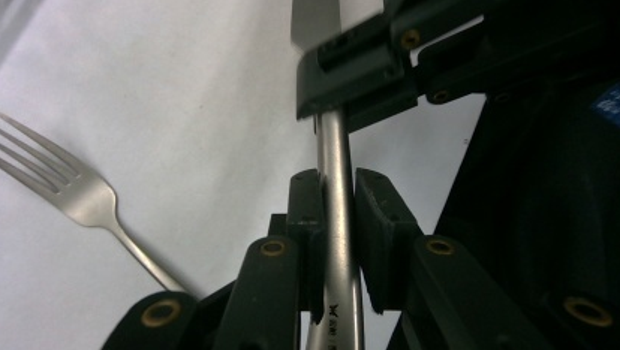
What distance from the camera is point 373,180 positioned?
85 mm

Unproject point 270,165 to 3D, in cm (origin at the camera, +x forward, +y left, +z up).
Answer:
(17.2, 2.1, 0.5)

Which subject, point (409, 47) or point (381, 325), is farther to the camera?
point (381, 325)

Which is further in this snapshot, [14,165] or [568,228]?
[568,228]

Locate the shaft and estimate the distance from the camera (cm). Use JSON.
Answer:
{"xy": [334, 144], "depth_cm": 9.7}

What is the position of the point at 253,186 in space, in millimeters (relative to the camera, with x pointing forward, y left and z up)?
(170, 29, -6)

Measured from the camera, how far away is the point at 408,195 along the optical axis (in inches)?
7.13

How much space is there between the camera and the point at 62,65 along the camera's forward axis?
16.3 centimetres

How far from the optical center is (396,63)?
0.316 ft

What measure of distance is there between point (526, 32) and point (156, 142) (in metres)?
0.162

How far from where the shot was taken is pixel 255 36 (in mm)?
178

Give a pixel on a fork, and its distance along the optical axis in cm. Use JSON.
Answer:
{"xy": [75, 192], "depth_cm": 15.6}

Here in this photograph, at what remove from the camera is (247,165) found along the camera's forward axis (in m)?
0.170

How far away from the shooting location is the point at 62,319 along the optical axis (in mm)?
151

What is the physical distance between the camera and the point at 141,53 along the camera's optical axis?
0.553ft

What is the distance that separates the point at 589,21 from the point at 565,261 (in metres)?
0.169

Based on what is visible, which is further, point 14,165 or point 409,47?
point 14,165

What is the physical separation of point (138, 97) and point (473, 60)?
15.5 centimetres

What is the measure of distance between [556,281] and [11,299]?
0.297 meters
